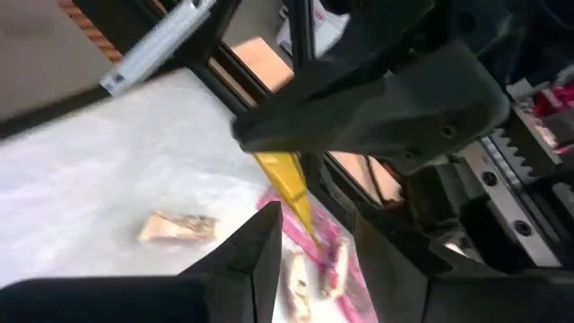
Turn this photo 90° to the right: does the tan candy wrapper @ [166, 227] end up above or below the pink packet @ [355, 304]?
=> above
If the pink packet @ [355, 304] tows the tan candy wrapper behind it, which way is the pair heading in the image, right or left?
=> right
